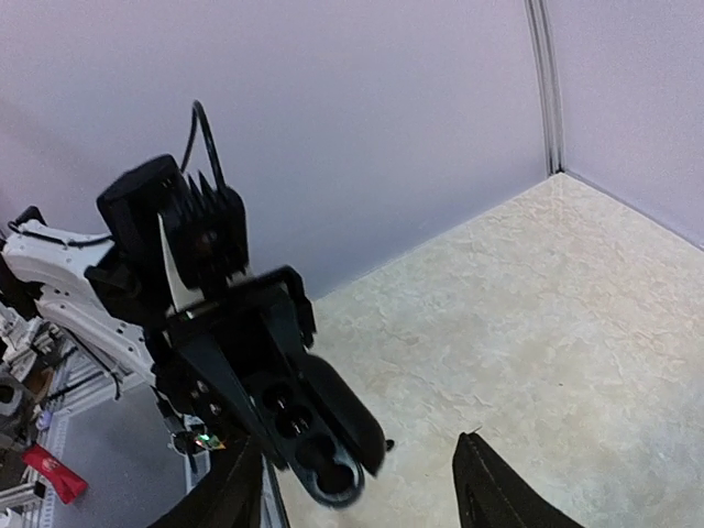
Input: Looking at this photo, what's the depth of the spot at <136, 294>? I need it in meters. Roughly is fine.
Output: 0.27 meters
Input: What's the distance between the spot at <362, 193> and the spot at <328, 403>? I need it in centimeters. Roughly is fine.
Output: 51 centimeters
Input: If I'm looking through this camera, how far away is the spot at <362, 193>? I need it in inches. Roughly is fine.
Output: 25 inches
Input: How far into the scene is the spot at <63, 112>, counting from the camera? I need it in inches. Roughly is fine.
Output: 16 inches
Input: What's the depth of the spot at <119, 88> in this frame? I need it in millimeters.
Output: 415 millimeters
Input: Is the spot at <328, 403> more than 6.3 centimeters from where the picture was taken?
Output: Yep
